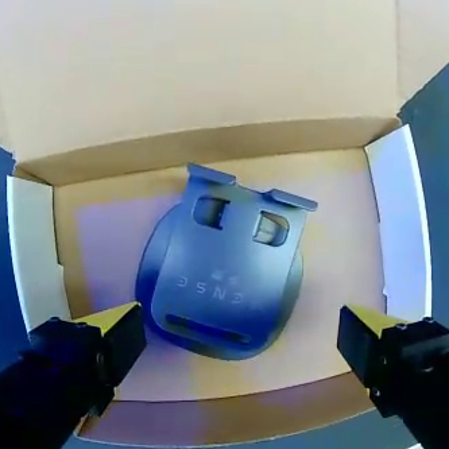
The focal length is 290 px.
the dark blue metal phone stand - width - 8.2 cm.
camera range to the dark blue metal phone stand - 12.2 cm.
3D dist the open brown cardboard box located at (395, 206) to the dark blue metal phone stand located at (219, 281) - 9.5 cm.
